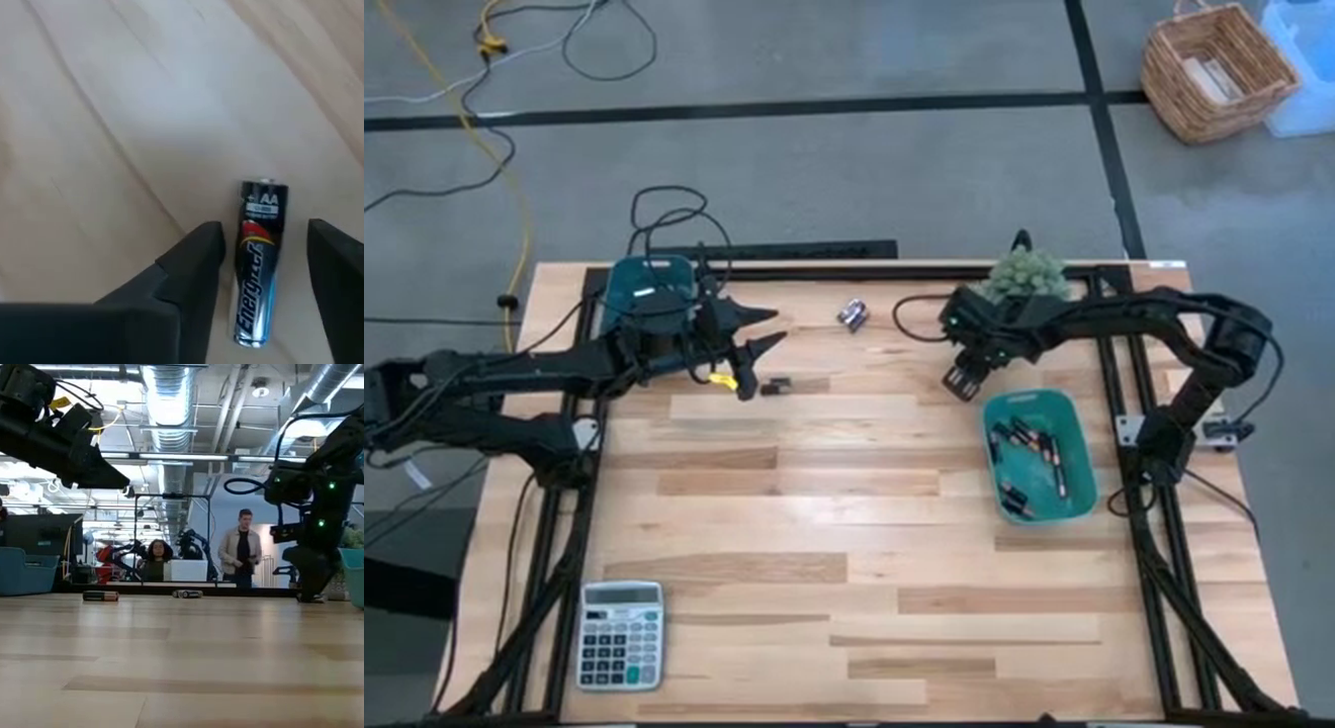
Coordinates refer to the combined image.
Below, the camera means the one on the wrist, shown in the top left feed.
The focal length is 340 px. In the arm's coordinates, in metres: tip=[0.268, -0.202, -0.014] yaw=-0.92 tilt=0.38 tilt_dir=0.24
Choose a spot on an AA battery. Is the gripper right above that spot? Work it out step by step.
AA battery: at (255, 261)
Where the gripper would land: (259, 235)
Error right in the image ≈ -0.005 m
Error up in the image ≈ -0.004 m
Image right, in the arm's axes = (cos(yaw), sin(yaw)) = (cos(-0.92), sin(-0.92)) = (0.606, -0.796)
Image up, in the arm's axes = (-sin(yaw), cos(yaw)) = (0.796, 0.606)
Move = error right × image right + error up × image up = -0.005 × (0.606, -0.796) + (-0.004) × (0.796, 0.606) = (-0.006, 0.002) m
Goal = tip + move = (0.268, -0.202) + (-0.006, 0.002) = (0.262, -0.200) m
Length of the move = √((-0.006)² + 0.002²) = 0.006 m
Lined up (within 0.02 m)? 0.006 < 0.02, so yes
